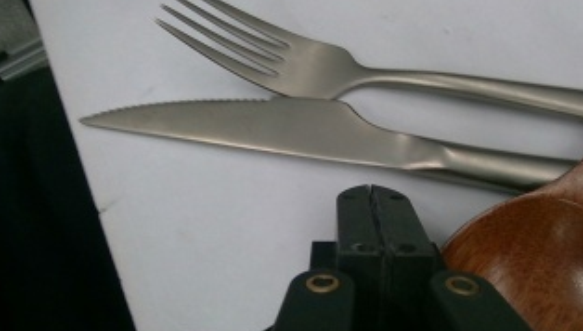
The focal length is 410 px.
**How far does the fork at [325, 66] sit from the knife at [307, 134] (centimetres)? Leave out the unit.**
2.7

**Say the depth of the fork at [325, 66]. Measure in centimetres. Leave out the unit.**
13.6

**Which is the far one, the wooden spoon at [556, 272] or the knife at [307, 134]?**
knife

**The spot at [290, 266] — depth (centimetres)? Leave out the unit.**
11.4

